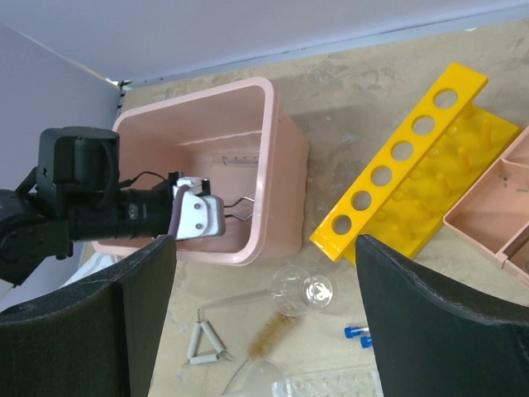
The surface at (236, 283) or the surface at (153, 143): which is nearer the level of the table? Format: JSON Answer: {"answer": "surface at (236, 283)"}
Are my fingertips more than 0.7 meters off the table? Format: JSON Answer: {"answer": false}
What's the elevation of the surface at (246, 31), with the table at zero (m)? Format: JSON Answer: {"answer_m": 0.052}
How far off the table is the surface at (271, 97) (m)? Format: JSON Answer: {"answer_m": 0.148}
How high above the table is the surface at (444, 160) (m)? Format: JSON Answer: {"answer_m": 0.015}
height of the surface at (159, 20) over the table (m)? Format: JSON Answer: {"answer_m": 0.125}
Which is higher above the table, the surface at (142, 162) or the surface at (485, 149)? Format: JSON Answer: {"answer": "surface at (142, 162)"}
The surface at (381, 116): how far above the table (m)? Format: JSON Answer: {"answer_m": 0.000}
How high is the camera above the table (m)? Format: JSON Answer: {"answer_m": 0.440}
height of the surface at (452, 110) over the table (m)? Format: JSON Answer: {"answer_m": 0.091}
